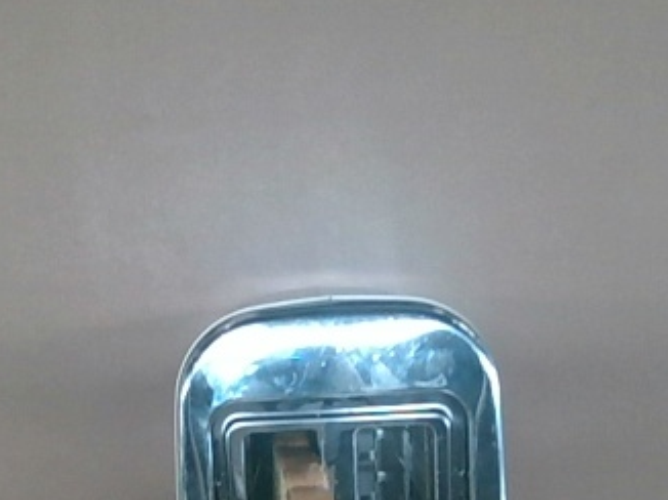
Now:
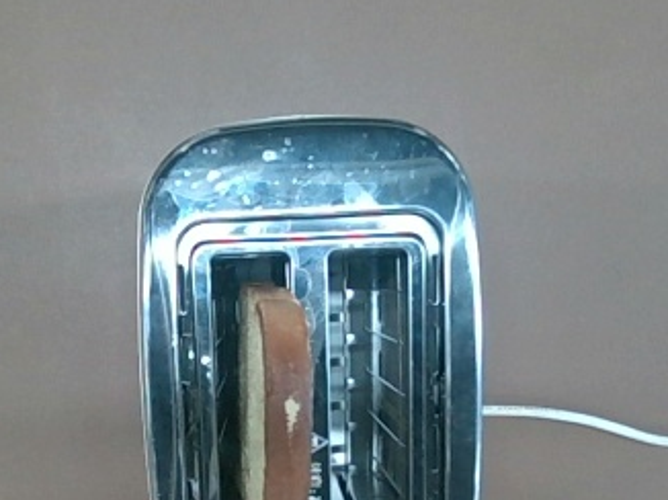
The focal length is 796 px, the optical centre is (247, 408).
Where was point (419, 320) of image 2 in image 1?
[444, 491]
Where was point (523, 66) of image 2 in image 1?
[550, 190]
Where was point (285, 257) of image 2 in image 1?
[316, 432]
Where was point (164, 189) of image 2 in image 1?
[199, 369]
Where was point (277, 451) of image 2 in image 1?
out of view
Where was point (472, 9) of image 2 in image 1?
[499, 137]
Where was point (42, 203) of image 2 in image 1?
[84, 330]
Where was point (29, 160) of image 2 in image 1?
[72, 290]
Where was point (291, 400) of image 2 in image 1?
out of view
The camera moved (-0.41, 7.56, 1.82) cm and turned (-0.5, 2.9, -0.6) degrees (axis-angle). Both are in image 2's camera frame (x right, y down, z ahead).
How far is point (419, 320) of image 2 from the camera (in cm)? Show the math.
Same point in image 1: (444, 491)
Lens distortion: small
Without the rotation = (444, 491) rotated by (0.5, -2.9, 0.6) degrees = (401, 485)
Disparity in y = 485 - 320 = 165 px
Pixels from centre = 485 - 408 = 77 px
Depth = (focal length * move down - pixels from centre * move ahead) / disparity = (796 * 7.56 - 77 * 1.82) / 165 = (6017.76 - 140.14) / 165 = 5877.62 / 165 = 35.6 cm
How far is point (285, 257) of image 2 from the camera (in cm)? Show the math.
Same point in image 1: (316, 432)
Lens distortion: small
Without the rotation = (316, 432) rotated by (0.5, -2.9, 0.6) degrees = (275, 425)
Disparity in y = 425 - 257 = 168 px
Pixels from centre = 425 - 408 = 17 px
Depth = (focal length * move down - pixels from centre * move ahead) / disparity = (796 * 7.56 - 17 * 1.82) / 168 = (6017.76 - 30.94) / 168 = 5986.82 / 168 = 35.6 cm
